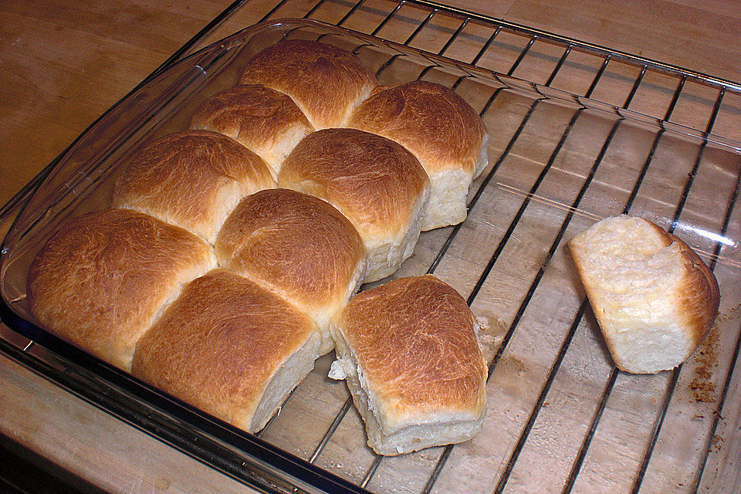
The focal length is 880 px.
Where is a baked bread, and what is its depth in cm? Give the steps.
Pixel: (112, 279)
Edges: (35, 316), (200, 238)
Size in the image = √((200 − 35)² + (316 − 238)²) = 183 px
Physical size ≈ 7.8 cm
Depth = focal length × physical size / size in the image = 880 × 7.8 / 183 = 37.5 cm
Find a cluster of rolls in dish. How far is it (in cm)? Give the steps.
Pixel: (284, 250)
Edges: (28, 287), (463, 216)
Size in the image = √((463 − 28)² + (287 − 216)²) = 441 px
Physical size ≈ 19.3 cm
Depth = focal length × physical size / size in the image = 880 × 19.3 / 441 = 38.5 cm
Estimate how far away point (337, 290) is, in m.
0.379
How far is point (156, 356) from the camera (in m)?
0.358
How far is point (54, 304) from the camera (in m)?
0.370
